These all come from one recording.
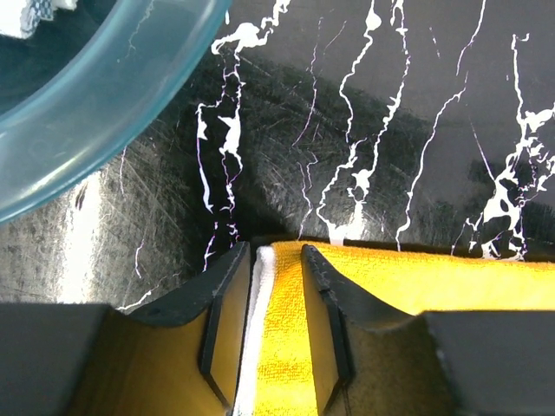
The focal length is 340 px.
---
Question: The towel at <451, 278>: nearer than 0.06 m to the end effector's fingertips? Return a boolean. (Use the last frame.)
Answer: False

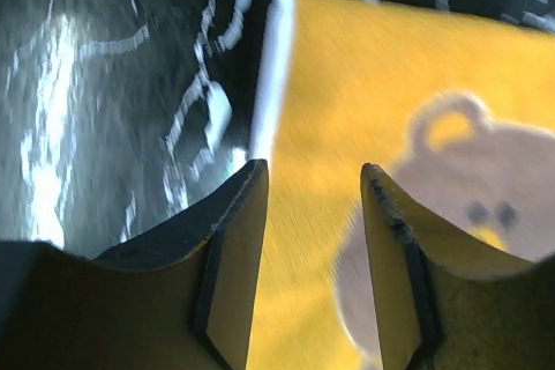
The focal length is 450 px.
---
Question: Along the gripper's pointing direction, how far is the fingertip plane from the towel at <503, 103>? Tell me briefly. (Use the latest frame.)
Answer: Around 0.059 m to go.

